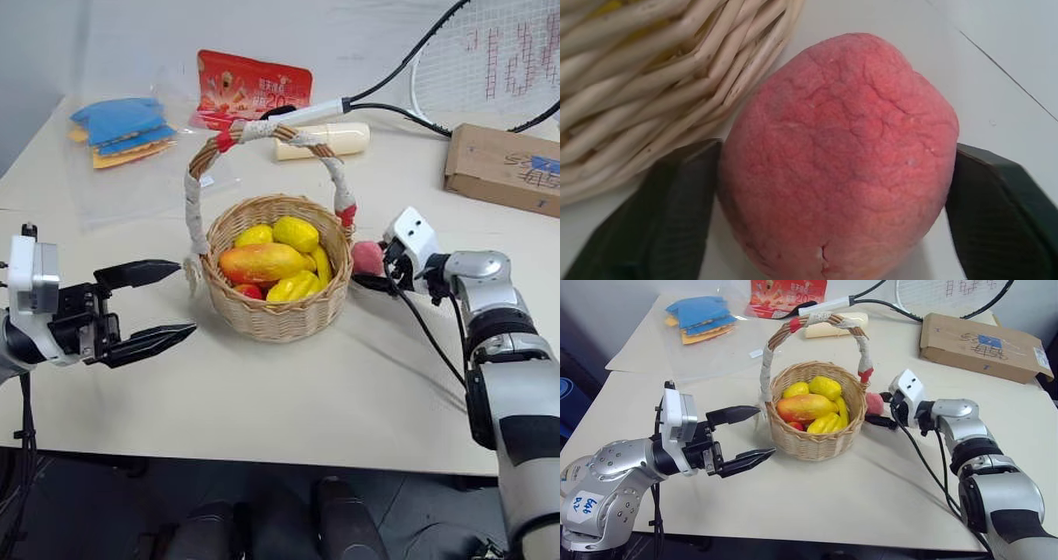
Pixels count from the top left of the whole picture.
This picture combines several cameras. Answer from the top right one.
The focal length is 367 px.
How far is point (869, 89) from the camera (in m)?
0.077
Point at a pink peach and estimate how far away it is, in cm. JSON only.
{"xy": [840, 160], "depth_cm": 7.4}
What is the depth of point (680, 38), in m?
0.076
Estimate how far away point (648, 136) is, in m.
0.096
